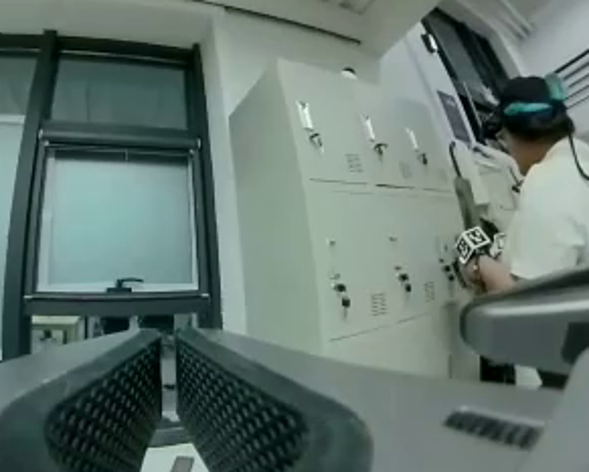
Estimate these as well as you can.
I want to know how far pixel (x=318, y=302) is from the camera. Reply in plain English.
The range from the camera to pixel (x=318, y=302) is 0.83 meters.
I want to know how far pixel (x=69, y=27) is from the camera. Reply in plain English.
The range from the camera to pixel (x=69, y=27) is 1.14 meters.
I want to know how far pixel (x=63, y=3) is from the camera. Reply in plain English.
The range from the camera to pixel (x=63, y=3) is 0.99 meters.
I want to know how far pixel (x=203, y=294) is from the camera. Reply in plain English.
The range from the camera to pixel (x=203, y=294) is 1.38 meters.
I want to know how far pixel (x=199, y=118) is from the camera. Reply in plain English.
The range from the camera to pixel (x=199, y=118) is 1.54 meters.
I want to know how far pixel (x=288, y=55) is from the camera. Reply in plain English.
The range from the camera to pixel (x=288, y=55) is 1.71 meters.
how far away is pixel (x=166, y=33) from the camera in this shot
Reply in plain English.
Pixel (x=166, y=33) is at a depth of 1.47 meters.
